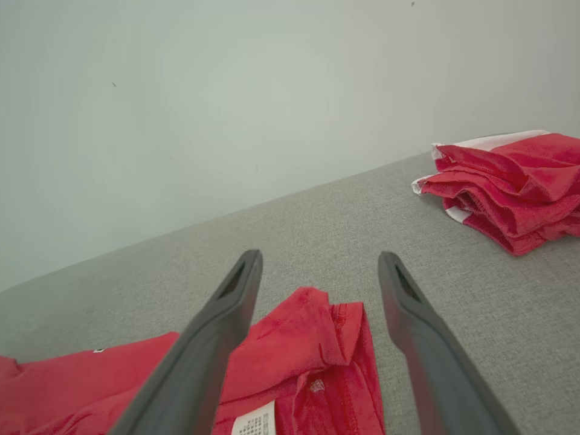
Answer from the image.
Query: I need to know if point (235, 22) is closer than 30 inches to the camera.
Result: Yes
Query: Where along the depth axis is point (464, 26), counting from the camera?
Result: 19.8 inches from the camera.
Query: Quick one: point (215, 103) nearer the lens than point (535, 351)?
Result: No
Query: Of point (231, 283) and point (457, 309), which has the smaller depth?
Result: That would be point (231, 283).
Query: I want to know how far point (311, 333) is from the camera.
Result: It's 7.3 inches away.
